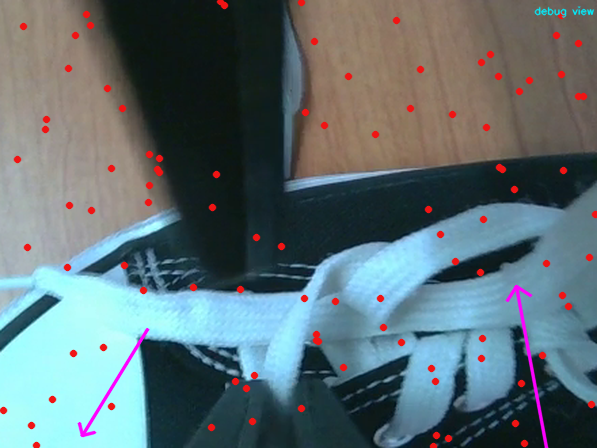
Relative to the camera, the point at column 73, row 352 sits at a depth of 110 millimetres.
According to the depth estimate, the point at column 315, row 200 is 127 millimetres from the camera.
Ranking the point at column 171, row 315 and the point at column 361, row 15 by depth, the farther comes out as the point at column 361, row 15.
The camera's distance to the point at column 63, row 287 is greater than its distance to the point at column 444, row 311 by 23 millimetres.
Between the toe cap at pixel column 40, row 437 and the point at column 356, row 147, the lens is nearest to the toe cap at pixel column 40, row 437.
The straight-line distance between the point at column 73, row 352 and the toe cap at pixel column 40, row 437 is 18 millimetres.
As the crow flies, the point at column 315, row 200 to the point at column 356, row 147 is 36 millimetres.
